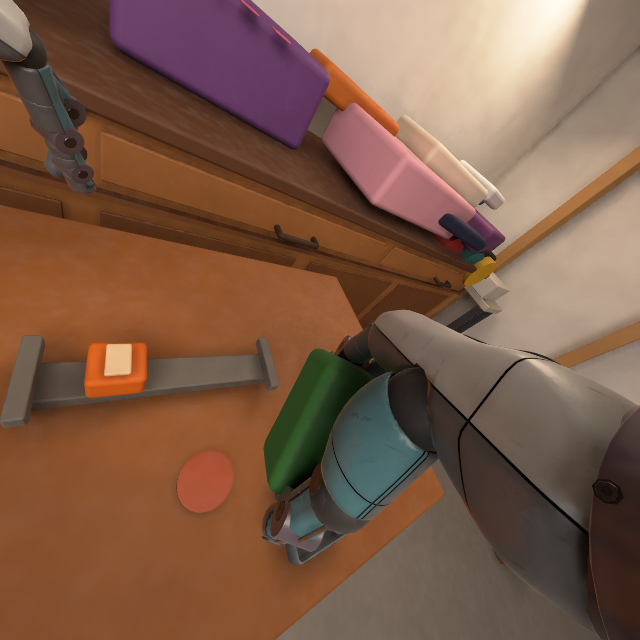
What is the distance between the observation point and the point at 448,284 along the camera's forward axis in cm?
173.6

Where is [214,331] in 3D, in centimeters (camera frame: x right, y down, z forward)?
(-24.2, 2.6, 57.3)

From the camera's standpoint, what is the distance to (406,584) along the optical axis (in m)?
1.222

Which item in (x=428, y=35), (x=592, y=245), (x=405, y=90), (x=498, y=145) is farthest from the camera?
(x=498, y=145)

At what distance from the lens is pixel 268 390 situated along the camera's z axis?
20.49 inches

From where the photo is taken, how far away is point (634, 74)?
6.118 ft

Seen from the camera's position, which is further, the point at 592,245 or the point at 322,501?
the point at 592,245

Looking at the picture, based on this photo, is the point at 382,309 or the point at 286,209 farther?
the point at 382,309

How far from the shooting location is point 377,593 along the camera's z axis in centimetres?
113.2

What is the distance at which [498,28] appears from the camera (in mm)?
1471

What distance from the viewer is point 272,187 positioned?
2.719 feet

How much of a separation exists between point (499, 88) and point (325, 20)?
4.503 feet

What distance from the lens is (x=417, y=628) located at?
1.136 m

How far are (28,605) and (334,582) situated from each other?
389mm

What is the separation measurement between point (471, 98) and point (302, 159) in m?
1.591

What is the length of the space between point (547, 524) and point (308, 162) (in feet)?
4.175

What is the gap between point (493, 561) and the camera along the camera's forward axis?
158.7 centimetres

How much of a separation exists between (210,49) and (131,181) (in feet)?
1.518

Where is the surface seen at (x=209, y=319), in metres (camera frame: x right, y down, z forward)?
(-0.259, -0.001, 0.584)

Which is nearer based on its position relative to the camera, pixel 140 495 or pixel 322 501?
pixel 322 501

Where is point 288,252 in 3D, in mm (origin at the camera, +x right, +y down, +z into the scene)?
(-144, -309, 1143)

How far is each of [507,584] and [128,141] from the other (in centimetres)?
280.8

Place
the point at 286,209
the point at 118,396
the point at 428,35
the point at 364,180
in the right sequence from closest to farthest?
the point at 118,396 → the point at 286,209 → the point at 364,180 → the point at 428,35
